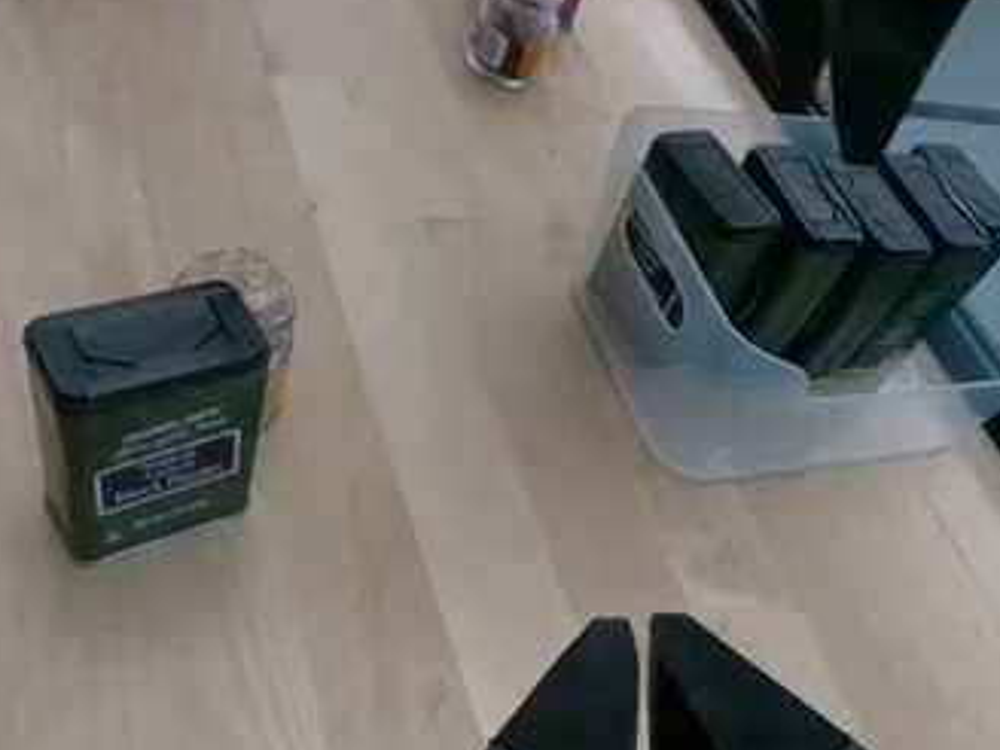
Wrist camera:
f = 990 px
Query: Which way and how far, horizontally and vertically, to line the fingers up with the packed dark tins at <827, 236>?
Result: The sideways and vertical offset from the gripper's axis to the packed dark tins at <827, 236> is 3.9 inches right and 0.4 inches up.
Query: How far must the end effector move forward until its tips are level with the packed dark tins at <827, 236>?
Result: In the pointing direction, the distance still to close between the jaws and the packed dark tins at <827, 236> is 11.6 inches.
